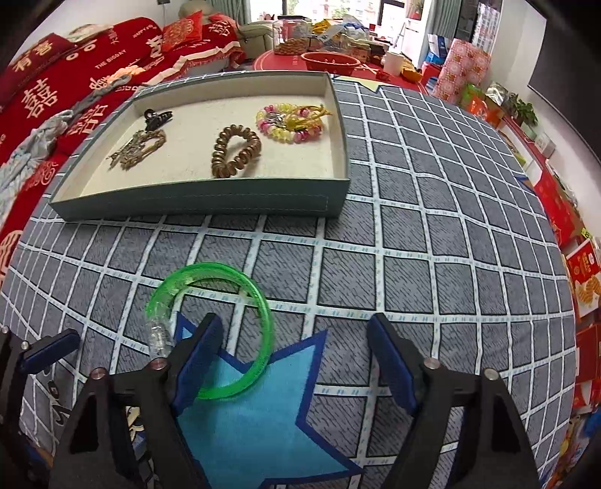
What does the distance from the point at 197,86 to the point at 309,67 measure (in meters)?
0.467

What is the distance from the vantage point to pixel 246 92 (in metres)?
0.239

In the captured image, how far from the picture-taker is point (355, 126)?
0.210m

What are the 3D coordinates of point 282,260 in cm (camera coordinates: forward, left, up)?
(13.8, 0.7, -0.2)

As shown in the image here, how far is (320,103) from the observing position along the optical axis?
0.232 meters

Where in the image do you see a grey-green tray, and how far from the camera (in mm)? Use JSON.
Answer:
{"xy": [199, 203], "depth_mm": 141}

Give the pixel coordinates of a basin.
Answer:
[329,60]

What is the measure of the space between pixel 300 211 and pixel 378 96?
0.851 feet

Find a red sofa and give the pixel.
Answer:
(75,64)

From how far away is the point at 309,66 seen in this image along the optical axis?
500mm

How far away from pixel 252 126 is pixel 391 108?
0.187 m

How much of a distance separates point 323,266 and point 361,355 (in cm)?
5.6

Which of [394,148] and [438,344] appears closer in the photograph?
[438,344]

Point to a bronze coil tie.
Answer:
(235, 151)

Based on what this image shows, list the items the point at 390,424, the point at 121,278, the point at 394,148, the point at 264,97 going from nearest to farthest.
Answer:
the point at 390,424, the point at 121,278, the point at 394,148, the point at 264,97

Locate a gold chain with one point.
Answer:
(137,149)

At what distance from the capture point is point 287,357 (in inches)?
4.42

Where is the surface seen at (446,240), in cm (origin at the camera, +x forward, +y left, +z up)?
(14.5, -11.4, 1.3)

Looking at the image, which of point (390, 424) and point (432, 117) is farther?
point (432, 117)

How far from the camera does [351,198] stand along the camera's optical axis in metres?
0.162

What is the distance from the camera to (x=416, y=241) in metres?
0.144

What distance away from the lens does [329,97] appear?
20.3 centimetres

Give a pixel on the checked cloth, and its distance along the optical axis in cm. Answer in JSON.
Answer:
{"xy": [432, 233], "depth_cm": 14.9}
